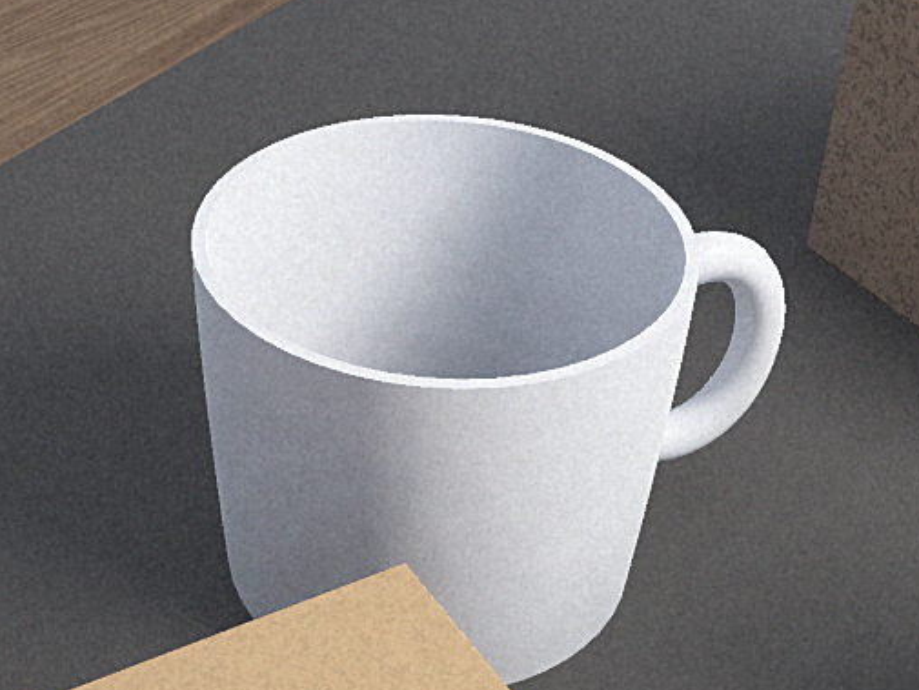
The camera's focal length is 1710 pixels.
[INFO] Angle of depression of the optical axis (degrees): 36 degrees
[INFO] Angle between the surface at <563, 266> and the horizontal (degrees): 87 degrees
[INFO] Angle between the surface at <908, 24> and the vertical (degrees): 0 degrees
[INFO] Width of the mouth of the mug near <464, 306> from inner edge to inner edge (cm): 8.8 cm
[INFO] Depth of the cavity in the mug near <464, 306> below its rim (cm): 6.9 cm
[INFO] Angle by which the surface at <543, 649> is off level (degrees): 85 degrees
